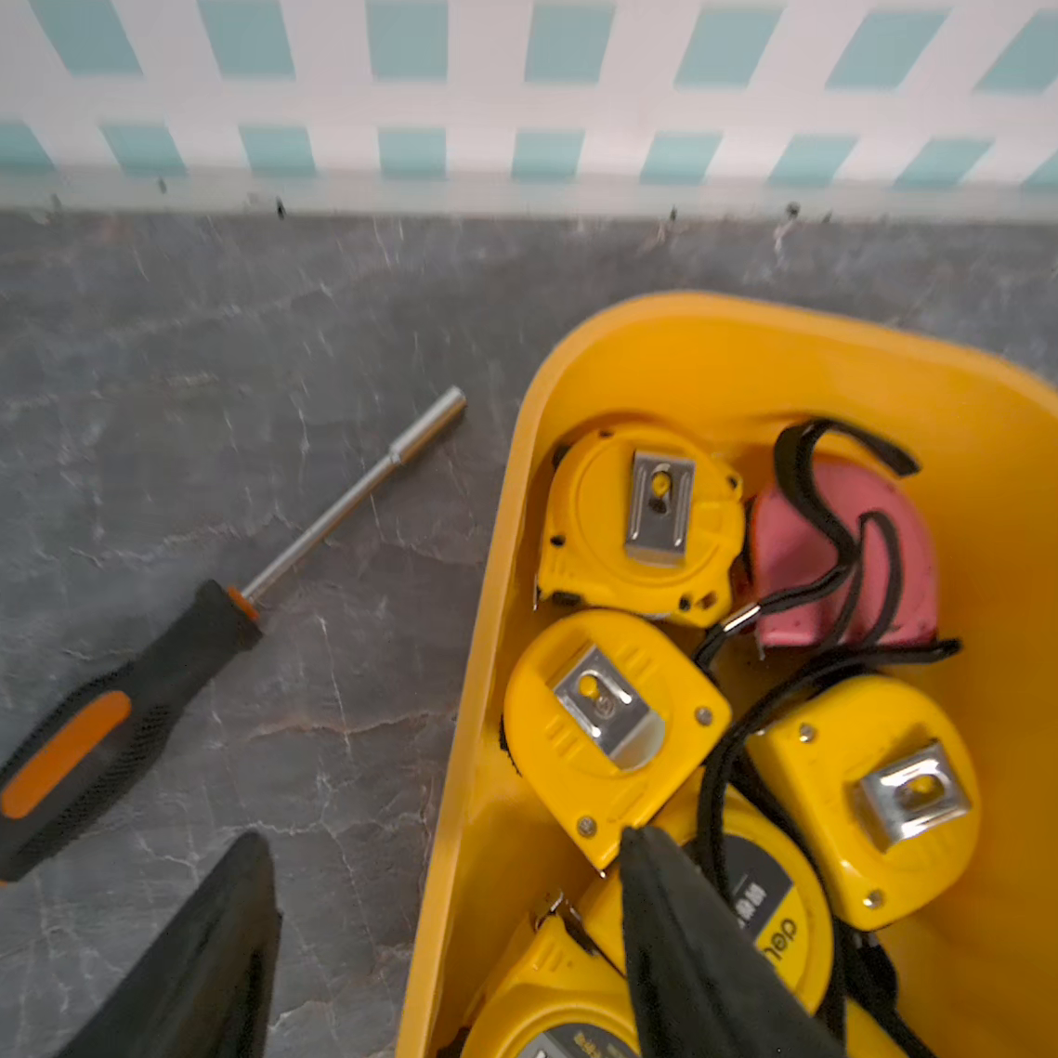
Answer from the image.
| the tape measure at [645, 521]_width | 0.061 m. |
| depth to the clip-up yellow measure at [613, 707] | 0.179 m. |
| est. distance the tape measure at [645, 521] to the clip-up yellow measure at [613, 707] | 0.054 m. |
| depth to the tape measure at [645, 521] | 0.193 m. |
